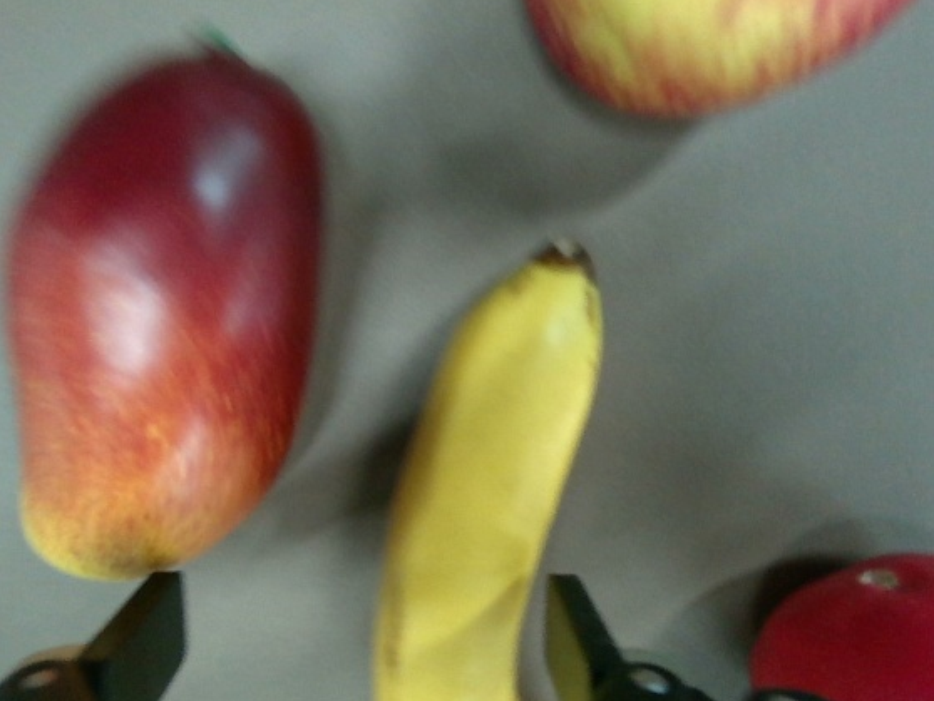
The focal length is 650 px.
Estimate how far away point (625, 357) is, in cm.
18.0
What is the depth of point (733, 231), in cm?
17.3
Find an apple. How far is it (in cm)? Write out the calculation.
Position in the image: (665, 37)
Endpoints: (538, 37), (872, 37)
Apparent span = 872 - 538 = 334 px
True span ~ 6.3 cm
Distance from the camera = focal length * true span / apparent span = 650 * 6.3 / 334 = 12.3 cm
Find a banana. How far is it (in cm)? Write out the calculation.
Position in the image: (502, 422)
Endpoints: (397, 489), (552, 517)
Apparent span = sqrt((552 - 397)**2 + (517 - 489)**2) = 158 px
True span ~ 3.9 cm
Distance from the camera = focal length * true span / apparent span = 650 * 3.9 / 158 = 16.0 cm
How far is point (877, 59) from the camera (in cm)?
16.6
